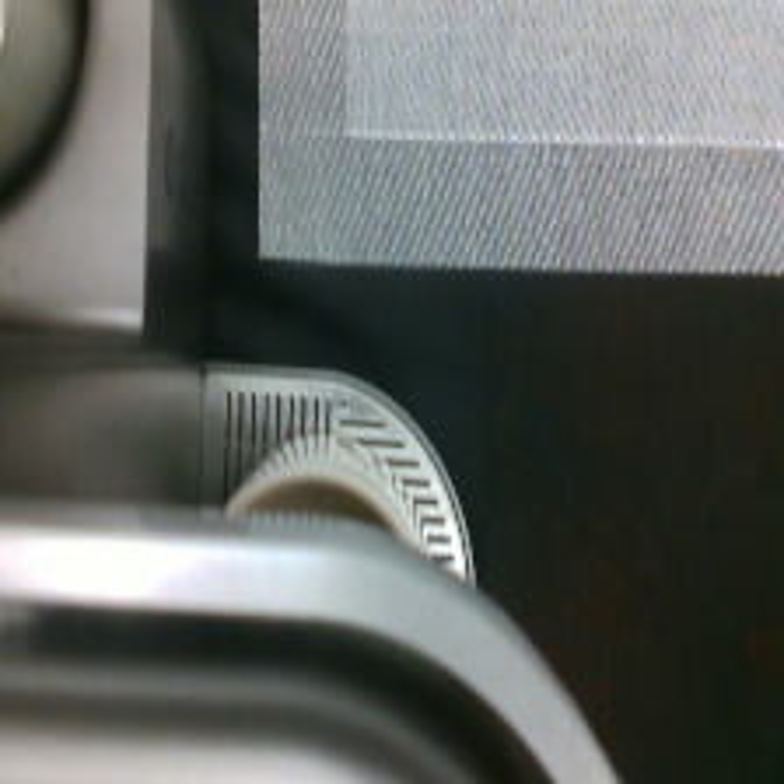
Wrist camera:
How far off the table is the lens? 0.416 m.
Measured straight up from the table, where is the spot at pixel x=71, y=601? 0.285 m.
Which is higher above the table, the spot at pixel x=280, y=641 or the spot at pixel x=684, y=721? The spot at pixel x=280, y=641.
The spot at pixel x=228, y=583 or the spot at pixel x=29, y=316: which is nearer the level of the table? The spot at pixel x=29, y=316.
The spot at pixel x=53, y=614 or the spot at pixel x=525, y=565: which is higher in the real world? The spot at pixel x=53, y=614.
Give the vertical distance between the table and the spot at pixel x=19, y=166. 0.135 m.
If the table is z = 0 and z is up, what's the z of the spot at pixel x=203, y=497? 0.019 m.
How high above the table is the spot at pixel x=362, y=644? 0.286 m.
